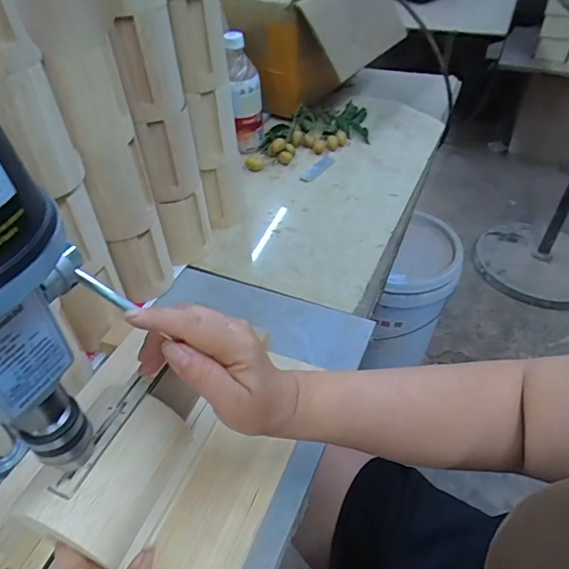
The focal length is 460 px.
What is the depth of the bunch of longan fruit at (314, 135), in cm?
81.7
